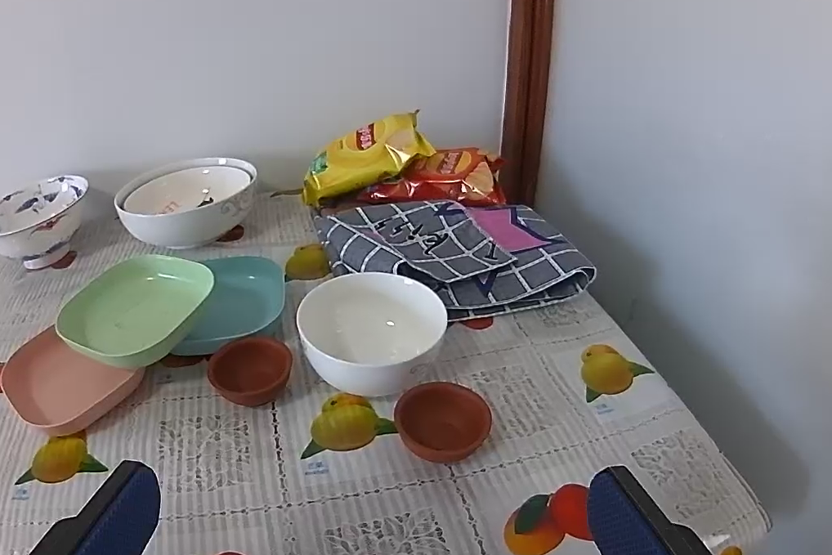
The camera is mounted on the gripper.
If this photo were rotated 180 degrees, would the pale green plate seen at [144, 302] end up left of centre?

no

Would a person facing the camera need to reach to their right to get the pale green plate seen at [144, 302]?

yes

